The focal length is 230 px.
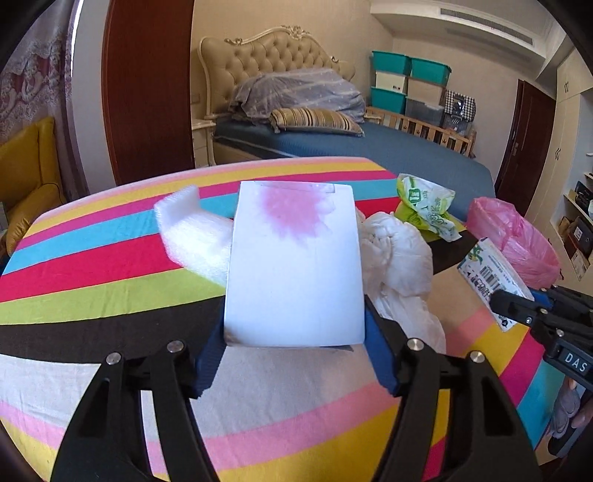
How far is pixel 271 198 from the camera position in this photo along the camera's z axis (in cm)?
12.2

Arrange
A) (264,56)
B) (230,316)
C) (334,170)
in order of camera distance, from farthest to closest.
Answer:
(264,56)
(334,170)
(230,316)

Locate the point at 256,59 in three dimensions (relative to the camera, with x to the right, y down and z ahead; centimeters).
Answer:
(-34.8, -163.1, 150.9)

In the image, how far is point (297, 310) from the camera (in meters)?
0.100

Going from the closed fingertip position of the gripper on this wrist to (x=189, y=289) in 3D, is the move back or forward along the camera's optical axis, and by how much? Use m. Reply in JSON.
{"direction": "forward", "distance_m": 0.051}

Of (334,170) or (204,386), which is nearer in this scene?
(204,386)

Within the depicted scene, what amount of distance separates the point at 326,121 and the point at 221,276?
1.325 meters

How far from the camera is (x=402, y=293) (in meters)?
0.144

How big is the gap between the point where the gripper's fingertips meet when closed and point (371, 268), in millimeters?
53

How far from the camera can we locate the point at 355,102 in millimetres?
1808

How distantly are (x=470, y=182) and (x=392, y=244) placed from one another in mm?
1236

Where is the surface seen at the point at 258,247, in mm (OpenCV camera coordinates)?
(-18, 2, 111)

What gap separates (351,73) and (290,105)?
5.409 ft

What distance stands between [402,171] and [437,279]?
0.796m

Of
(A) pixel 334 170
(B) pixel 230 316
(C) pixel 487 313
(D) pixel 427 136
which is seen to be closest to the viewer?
(B) pixel 230 316

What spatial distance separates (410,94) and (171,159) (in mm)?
3307

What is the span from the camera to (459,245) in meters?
0.261

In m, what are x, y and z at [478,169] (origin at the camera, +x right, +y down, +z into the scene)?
(1.452, -0.595, 1.318)

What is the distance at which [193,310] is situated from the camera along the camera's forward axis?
166 millimetres

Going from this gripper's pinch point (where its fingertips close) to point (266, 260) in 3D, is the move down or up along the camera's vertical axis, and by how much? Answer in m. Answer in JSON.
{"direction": "up", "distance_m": 0.027}

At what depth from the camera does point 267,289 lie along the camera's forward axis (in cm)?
10.3

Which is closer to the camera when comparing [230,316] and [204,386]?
[204,386]

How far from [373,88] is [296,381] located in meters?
3.815

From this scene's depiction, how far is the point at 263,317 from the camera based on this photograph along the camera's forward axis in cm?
9.7

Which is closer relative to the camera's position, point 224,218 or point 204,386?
point 204,386

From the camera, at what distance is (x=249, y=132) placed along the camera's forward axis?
1362 mm

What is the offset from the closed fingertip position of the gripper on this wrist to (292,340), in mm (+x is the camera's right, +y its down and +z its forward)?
(-1, 7, -36)
